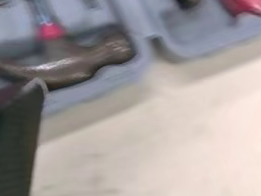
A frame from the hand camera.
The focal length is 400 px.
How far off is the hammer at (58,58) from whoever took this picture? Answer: Its depth is about 200 mm.
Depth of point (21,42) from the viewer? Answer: It's 204 mm away.
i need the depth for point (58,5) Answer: Around 211 mm.
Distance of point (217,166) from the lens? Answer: Approximately 223 mm.
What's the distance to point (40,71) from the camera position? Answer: Depth: 197 mm.
